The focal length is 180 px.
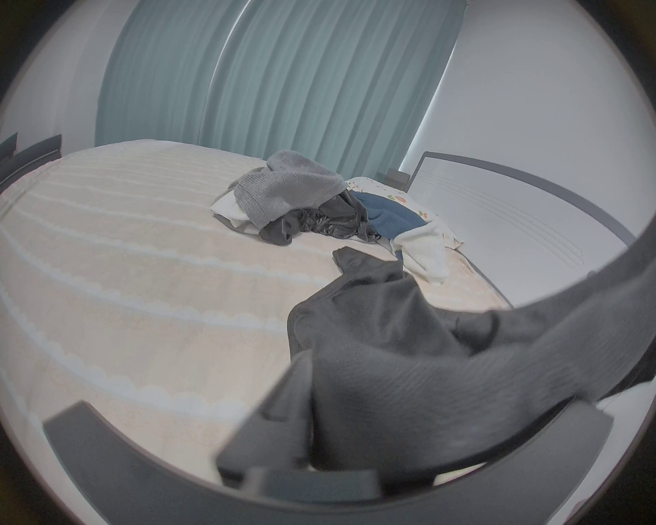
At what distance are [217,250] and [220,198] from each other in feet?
0.427

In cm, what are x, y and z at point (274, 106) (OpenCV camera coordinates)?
(-39.4, -117.5, 103.7)

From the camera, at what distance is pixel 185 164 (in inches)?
18.41

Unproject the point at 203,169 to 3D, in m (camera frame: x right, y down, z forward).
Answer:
(-0.414, -0.312, 0.476)

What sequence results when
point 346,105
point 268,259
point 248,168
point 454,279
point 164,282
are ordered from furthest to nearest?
point 346,105 → point 248,168 → point 454,279 → point 268,259 → point 164,282

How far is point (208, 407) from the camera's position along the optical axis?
8.5 cm

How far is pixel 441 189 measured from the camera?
0.834 meters

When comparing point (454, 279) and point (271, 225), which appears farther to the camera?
point (454, 279)

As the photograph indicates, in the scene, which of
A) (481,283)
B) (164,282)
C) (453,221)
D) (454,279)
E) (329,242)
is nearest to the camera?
(164,282)

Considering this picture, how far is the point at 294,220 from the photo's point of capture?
0.292m

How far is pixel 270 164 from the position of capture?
28.7 cm

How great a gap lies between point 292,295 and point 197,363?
0.391ft

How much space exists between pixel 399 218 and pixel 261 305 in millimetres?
339

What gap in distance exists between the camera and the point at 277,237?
26.7 centimetres

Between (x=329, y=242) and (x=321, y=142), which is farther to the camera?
(x=321, y=142)

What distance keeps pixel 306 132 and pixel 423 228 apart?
1.313 meters

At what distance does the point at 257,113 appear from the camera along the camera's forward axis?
105.0 centimetres

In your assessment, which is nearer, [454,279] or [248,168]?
[454,279]

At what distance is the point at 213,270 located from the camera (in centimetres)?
18.4

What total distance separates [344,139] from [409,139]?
0.574 meters

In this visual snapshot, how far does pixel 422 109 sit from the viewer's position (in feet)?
3.585

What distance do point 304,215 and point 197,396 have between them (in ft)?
0.980

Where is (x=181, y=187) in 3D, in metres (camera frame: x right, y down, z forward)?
(-0.333, -0.173, 0.317)
